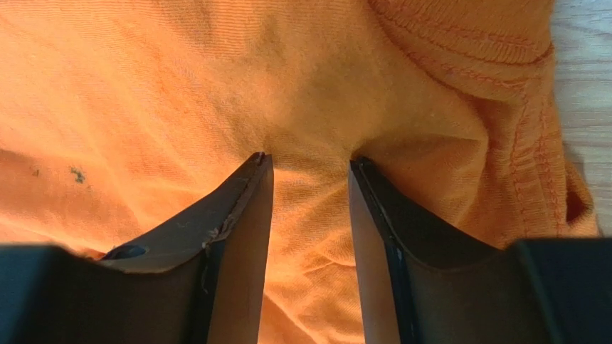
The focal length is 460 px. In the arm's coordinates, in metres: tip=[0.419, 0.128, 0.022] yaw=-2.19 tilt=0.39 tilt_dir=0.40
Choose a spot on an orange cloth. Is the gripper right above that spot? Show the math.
Orange cloth: pixel (326, 37)
Going straight down, the gripper lands at: (310, 156)
Gap right in the image ≈ 0.007 m
Gap up in the image ≈ 0.048 m
Image right, in the arm's axes = (cos(yaw), sin(yaw)) = (cos(-2.19), sin(-2.19)) = (-0.580, -0.814)
Image up, in the arm's axes = (-sin(yaw), cos(yaw)) = (0.814, -0.580)
Move = gap right × image right + gap up × image up = 0.007 × (-0.580, -0.814) + 0.048 × (0.814, -0.580) = (0.035, -0.034) m
Goal = tip + move = (0.419, 0.128) + (0.035, -0.034) = (0.454, 0.094) m
Length of the move = √(0.035² + (-0.034)²) = 0.049 m
Lined up (within 0.02 m)? 0.049 ≥ 0.02, so no
